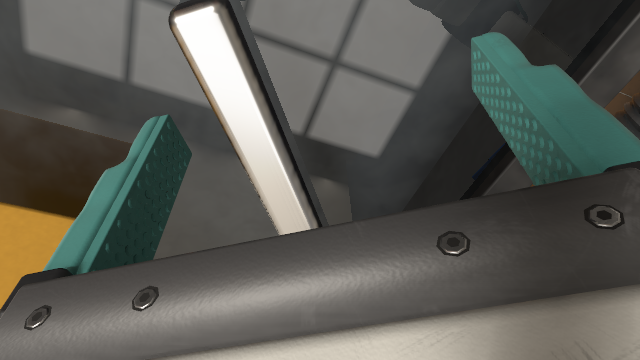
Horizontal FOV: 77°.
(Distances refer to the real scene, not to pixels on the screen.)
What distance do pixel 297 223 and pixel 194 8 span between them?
0.167 m

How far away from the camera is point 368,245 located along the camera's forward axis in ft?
0.207

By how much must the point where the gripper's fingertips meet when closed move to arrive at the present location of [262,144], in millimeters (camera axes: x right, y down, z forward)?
(-37, 6, 112)

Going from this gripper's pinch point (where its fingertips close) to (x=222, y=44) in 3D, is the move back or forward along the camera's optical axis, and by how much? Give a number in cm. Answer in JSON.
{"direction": "forward", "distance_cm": 6.9}

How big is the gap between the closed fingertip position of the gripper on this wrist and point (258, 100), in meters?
0.101

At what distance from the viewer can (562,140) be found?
88mm

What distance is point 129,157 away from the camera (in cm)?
13.3

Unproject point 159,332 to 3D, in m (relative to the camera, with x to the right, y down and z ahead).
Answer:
(-0.024, 0.023, 0.061)

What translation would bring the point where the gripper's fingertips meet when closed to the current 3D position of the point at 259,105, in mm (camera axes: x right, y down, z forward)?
(-36, -16, 95)

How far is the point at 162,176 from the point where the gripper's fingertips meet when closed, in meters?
0.061

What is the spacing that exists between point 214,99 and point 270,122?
3.7cm

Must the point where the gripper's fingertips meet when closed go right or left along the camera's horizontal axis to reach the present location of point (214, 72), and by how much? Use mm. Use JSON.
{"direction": "left", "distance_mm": 60}

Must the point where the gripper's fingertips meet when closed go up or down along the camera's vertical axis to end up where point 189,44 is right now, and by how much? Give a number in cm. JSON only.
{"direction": "up", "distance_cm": 4.4}

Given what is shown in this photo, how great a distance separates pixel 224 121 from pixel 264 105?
0.027 meters

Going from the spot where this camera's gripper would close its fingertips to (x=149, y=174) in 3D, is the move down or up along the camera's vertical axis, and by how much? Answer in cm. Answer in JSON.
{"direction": "down", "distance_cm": 2.8}

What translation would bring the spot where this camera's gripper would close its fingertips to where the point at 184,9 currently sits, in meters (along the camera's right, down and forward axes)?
(-0.070, -0.060, 0.060)

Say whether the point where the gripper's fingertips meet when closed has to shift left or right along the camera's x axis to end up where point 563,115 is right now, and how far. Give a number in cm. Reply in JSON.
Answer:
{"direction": "right", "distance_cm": 5.7}

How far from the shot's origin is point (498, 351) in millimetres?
46

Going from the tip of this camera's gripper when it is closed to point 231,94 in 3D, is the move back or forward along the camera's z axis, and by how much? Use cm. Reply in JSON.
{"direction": "forward", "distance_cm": 8.8}

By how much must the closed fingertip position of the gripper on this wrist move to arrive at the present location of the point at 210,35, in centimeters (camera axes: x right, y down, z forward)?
(-5.8, -4.8, 6.5)
